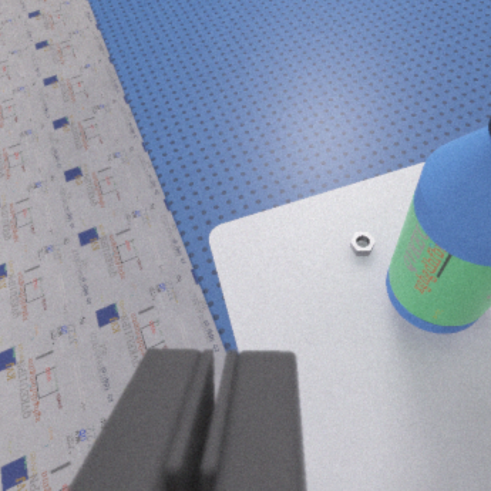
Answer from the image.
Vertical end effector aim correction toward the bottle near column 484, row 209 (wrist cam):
Up
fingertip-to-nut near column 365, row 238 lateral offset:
Right: 7.8 cm
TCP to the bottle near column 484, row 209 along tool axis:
11.3 cm
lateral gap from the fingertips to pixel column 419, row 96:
Right: 14.7 cm
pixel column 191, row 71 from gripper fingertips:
43.4 cm
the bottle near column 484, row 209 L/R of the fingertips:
Right
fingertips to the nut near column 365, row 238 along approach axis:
24.5 cm
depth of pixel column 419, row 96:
41.1 cm
